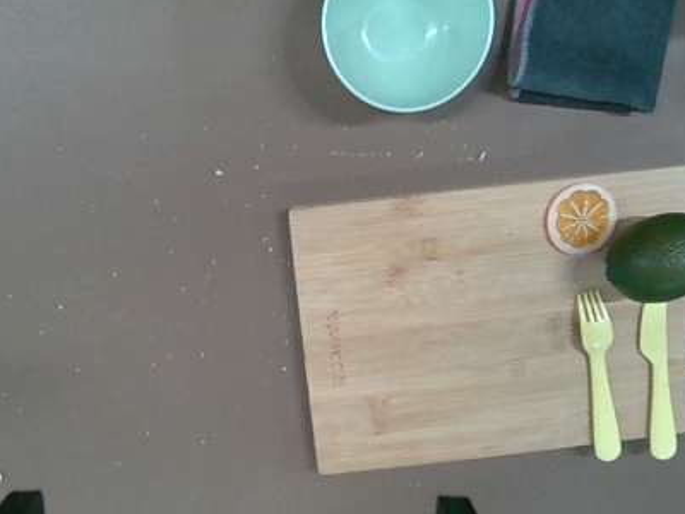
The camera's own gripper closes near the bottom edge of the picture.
Query: Tell me the up/down offset of the green fruit located at [668, 254] relative to the end effector's line of sight in the wrist image.
A. 34 millimeters up
B. 34 millimeters down
Result: A
Query: Would lining up on the wooden cutting board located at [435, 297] mean heading right?
A. Yes
B. No
Result: A
Query: What's the approach distance from the fingertips to the wooden cutting board?
A. 1543 millimeters
B. 382 millimeters
C. 767 millimeters
Result: B
Query: Determine whether the green fruit located at [668, 254] is positioned to the right of the gripper in the frame.
A. Yes
B. No
Result: A
Query: How far ahead of the fingertips is the orange slice, measured along the gripper's pointing direction?
A. 101 millimeters
B. 155 millimeters
C. 370 millimeters
D. 240 millimeters
Result: C
Query: Need depth of the green fruit located at [668, 254] from the camera.
A. 694 millimeters
B. 481 millimeters
Result: B
Query: In the left-right direction, how far is the orange slice from the fingers?
A. 246 millimeters to the right
B. 246 millimeters to the left
Result: A
